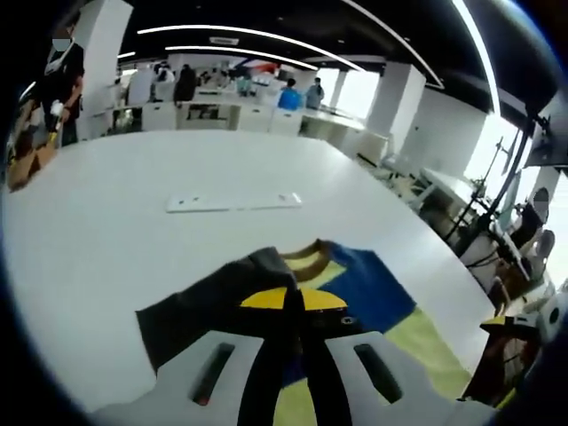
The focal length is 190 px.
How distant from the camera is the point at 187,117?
358.3cm

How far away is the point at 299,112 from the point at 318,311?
2.45 m

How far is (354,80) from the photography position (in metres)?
4.44

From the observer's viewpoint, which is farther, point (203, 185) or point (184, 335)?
point (203, 185)

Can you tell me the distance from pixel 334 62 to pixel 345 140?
425.1cm

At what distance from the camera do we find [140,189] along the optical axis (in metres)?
0.34

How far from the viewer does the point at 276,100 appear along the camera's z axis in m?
2.04

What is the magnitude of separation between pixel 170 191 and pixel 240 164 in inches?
9.17

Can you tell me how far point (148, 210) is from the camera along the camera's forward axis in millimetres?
296

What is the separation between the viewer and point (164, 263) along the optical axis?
0.23 m

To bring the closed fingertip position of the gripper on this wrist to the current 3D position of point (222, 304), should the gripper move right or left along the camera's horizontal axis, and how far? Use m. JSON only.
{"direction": "left", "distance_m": 0.084}

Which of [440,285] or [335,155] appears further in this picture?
[335,155]

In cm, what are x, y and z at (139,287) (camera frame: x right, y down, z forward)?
(-21.0, 10.7, 18.0)

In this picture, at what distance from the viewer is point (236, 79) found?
4.44 meters

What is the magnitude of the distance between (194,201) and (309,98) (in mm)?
3982

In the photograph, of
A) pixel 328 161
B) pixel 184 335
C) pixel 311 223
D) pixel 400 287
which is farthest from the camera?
pixel 328 161

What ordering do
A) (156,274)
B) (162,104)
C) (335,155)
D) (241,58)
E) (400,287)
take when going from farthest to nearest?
1. (241,58)
2. (162,104)
3. (335,155)
4. (400,287)
5. (156,274)

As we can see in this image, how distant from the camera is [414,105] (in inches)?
120.34

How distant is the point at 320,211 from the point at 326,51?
5.35 meters

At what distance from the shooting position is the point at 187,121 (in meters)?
3.61

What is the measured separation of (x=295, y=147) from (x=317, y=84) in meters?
3.75

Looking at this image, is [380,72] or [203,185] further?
[380,72]

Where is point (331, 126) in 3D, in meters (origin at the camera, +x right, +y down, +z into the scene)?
(0.620, -1.319, 2.743)

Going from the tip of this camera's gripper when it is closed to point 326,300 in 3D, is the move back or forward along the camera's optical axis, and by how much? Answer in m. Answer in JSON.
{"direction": "back", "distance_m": 0.025}

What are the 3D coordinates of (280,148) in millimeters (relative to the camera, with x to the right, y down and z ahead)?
(-50, -249, 739)

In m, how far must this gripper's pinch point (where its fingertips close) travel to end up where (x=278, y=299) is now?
0.03

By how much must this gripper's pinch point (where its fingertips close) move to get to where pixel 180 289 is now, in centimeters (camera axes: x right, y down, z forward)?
(-14.8, 5.7, 8.1)
